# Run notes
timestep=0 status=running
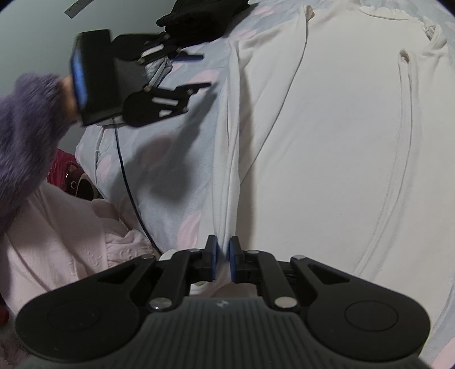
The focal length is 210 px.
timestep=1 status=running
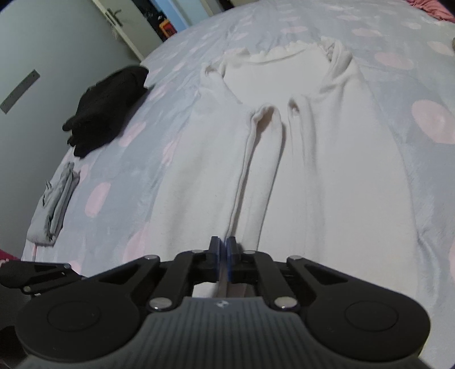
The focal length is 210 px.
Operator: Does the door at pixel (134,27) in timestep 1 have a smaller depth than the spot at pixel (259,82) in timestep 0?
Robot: No
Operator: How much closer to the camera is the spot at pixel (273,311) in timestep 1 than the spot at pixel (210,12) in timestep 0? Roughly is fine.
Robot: 28 cm
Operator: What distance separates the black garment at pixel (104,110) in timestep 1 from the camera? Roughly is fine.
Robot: Roughly 37 cm
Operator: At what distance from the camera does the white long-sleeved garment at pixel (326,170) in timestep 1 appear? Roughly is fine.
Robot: Roughly 18 cm
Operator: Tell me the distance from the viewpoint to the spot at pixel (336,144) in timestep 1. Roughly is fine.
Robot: Roughly 19 cm
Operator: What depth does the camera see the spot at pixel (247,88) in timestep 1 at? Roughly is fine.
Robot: Roughly 30 cm
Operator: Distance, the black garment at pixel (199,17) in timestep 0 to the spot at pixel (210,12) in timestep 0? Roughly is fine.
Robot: Roughly 3 cm
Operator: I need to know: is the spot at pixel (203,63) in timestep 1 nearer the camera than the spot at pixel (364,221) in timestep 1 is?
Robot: No
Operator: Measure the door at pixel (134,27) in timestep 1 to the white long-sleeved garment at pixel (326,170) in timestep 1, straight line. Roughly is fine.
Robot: Roughly 238 cm
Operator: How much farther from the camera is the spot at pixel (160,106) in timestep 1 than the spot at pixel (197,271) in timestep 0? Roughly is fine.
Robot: 31 cm
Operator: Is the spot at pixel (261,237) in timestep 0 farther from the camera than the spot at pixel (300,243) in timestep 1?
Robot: Yes
